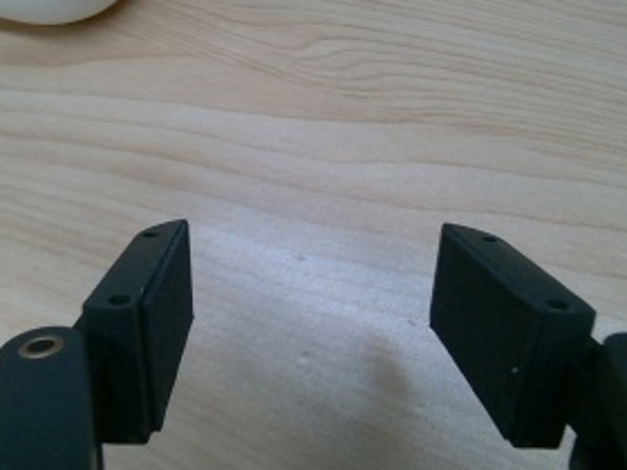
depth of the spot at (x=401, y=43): 17.7 centimeters
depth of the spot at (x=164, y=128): 15.1 centimeters
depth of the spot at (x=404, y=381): 12.1 centimeters
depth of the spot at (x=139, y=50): 16.6 centimeters
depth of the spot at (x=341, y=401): 11.7 centimeters
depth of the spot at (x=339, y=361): 12.1 centimeters
